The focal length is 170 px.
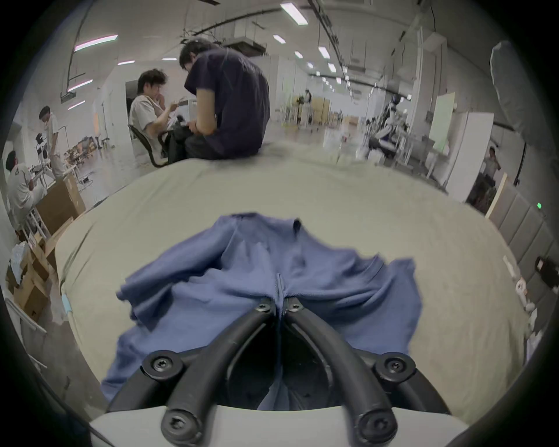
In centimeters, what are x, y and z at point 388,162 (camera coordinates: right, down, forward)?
(235.2, -134.6, 294.1)

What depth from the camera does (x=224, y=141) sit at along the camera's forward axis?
22.95 inches

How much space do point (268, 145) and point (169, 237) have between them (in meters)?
0.744

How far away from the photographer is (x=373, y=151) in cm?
264.8

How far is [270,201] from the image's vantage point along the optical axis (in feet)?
1.329

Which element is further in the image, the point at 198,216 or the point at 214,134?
the point at 214,134

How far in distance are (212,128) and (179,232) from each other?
0.436 metres

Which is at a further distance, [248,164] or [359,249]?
[248,164]

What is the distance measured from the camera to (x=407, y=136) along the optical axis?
279.4 cm

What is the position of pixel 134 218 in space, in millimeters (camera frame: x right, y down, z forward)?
(-356, -14, 304)

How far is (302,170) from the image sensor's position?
58.6cm

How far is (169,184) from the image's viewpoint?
44.1cm

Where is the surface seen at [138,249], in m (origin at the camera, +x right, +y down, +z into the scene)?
(-0.270, 0.049, 0.240)

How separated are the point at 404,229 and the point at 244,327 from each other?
0.455m

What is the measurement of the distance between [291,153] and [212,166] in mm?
384

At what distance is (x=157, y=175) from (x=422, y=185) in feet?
4.197

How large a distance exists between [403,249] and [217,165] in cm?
65.7

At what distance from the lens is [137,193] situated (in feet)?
1.277

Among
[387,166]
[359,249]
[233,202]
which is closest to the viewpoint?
[359,249]

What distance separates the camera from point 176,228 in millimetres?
300

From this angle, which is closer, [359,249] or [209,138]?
[359,249]

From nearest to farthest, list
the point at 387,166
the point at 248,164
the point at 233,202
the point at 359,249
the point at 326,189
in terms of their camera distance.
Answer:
1. the point at 359,249
2. the point at 233,202
3. the point at 326,189
4. the point at 248,164
5. the point at 387,166

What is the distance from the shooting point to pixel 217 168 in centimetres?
56.3
